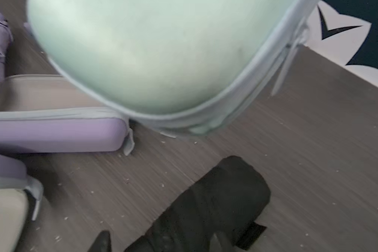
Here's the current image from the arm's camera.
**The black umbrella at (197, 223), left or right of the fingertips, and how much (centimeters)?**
right 2.4 centimeters

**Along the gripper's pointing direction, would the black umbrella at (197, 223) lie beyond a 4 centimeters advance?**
yes

